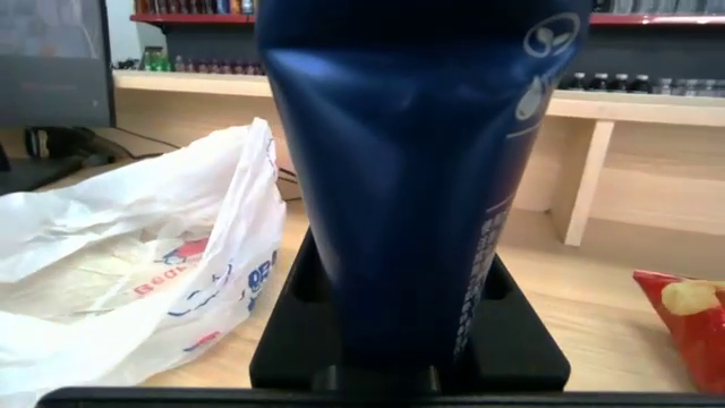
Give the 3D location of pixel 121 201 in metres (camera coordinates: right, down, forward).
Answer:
(-0.283, -0.003, 0.436)

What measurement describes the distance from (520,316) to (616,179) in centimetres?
51.1

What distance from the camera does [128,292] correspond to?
1.135ft

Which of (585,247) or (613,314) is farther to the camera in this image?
(585,247)

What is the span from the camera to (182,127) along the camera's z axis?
0.670 m

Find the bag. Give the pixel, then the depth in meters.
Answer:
(147, 272), 0.377 meters

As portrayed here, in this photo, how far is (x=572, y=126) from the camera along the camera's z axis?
46.5 centimetres

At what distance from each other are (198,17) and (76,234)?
2.062 m

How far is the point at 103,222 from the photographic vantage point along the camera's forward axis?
0.422 m

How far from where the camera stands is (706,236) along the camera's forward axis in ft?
1.555

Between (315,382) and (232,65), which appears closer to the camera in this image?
(315,382)

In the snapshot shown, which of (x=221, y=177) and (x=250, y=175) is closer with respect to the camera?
(x=250, y=175)

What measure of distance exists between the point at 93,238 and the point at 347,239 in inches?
17.94

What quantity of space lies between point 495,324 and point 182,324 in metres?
0.235

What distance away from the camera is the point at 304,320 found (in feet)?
0.252

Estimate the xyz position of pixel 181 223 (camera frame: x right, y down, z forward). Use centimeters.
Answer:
(-22.0, 2.5, 45.5)

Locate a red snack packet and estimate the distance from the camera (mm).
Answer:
(685, 317), 275 mm

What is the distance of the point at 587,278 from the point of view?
0.393 metres

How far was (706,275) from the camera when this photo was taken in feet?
1.305
